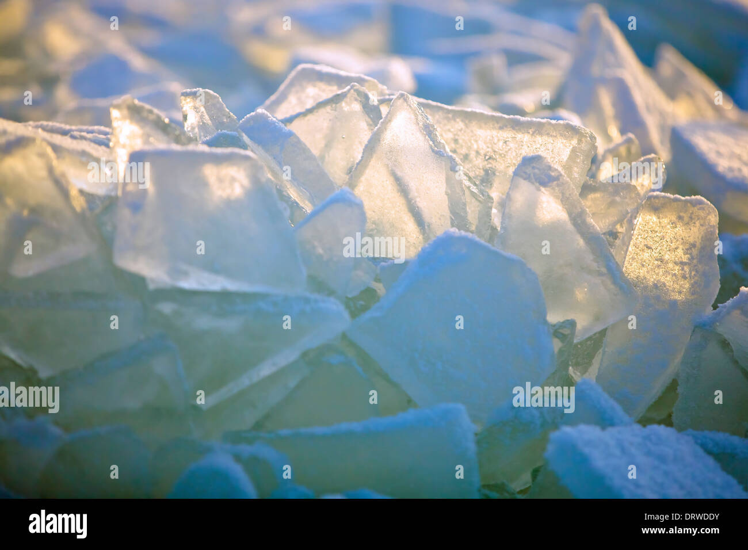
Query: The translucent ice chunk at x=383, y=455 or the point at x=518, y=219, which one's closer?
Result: the translucent ice chunk at x=383, y=455
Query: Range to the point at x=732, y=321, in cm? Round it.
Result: roughly 96 centimetres
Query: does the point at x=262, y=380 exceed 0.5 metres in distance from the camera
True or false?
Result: true
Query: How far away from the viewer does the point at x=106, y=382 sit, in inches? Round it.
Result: roughly 33 inches
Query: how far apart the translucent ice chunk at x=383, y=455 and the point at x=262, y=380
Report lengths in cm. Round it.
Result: roughly 18 centimetres
